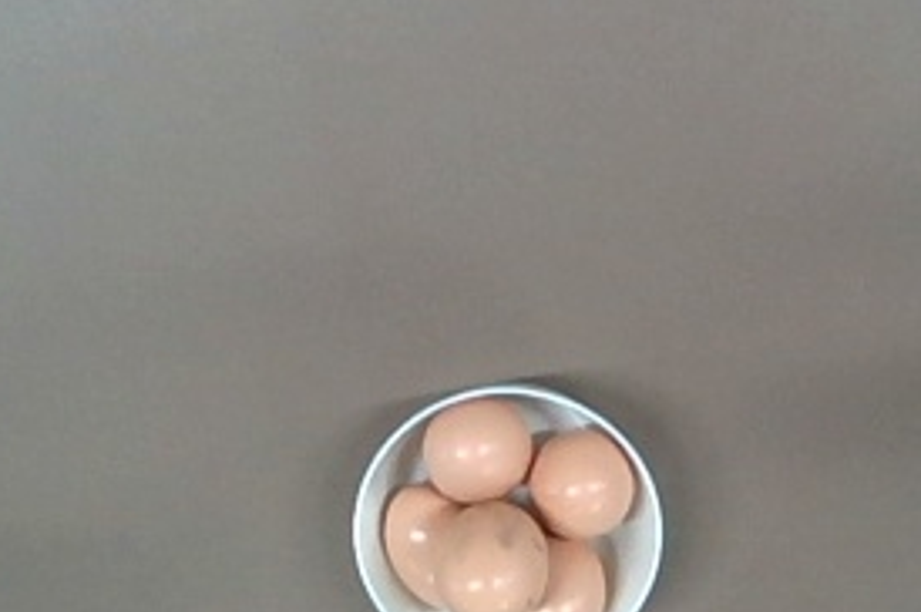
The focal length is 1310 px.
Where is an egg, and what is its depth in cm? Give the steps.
Pixel: (492, 553)
Opposite edges: (438, 564), (546, 564)
Apparent span = 546 − 438 = 108 px
Physical span ≈ 3.9 cm
Distance = focal length × physical span / apparent span = 1310 × 3.9 / 108 = 47.3 cm
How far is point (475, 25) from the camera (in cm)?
50.8
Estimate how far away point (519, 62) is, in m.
0.511
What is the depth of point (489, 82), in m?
0.512
